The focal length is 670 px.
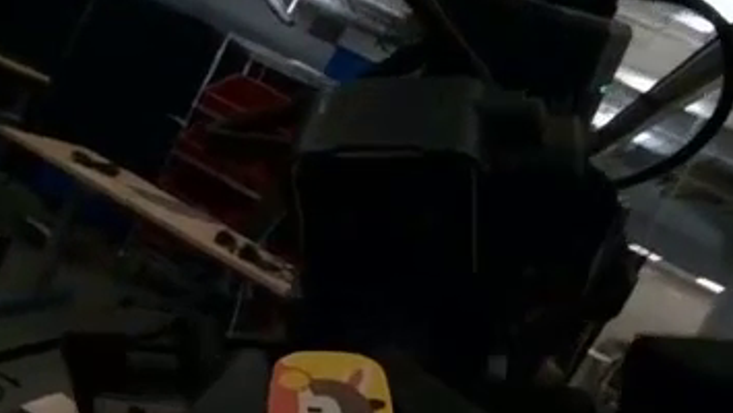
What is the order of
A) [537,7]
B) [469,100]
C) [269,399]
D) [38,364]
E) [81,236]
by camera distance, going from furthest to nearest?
[81,236]
[38,364]
[537,7]
[469,100]
[269,399]

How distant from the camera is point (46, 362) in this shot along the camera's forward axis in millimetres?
2540

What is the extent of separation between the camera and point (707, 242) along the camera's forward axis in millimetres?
4380

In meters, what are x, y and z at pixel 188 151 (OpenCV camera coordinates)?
(-1.080, -0.331, 3.971)

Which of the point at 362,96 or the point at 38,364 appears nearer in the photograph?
the point at 362,96

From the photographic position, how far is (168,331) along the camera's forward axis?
0.587 ft

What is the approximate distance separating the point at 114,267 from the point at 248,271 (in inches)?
65.90

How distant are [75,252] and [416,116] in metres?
4.22

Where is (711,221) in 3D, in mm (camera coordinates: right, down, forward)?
(2053, 111, 4403)

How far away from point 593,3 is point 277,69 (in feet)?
13.51

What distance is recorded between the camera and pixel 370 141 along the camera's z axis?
0.16 metres

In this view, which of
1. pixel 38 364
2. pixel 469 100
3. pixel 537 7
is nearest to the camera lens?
pixel 469 100

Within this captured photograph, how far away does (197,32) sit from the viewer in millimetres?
4107

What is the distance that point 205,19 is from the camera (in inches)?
174.64

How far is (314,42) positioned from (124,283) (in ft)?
6.51

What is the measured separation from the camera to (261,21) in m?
4.47

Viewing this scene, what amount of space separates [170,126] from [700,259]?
330.7 cm

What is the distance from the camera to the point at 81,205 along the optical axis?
3.19 metres

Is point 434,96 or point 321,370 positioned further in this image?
point 434,96

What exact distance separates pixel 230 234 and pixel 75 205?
2.880ft

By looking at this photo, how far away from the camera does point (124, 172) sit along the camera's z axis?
10.451 ft

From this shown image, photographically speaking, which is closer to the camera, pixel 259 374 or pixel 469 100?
pixel 259 374

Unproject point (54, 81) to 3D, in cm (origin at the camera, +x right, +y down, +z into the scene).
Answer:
(-191.9, -77.6, 394.7)
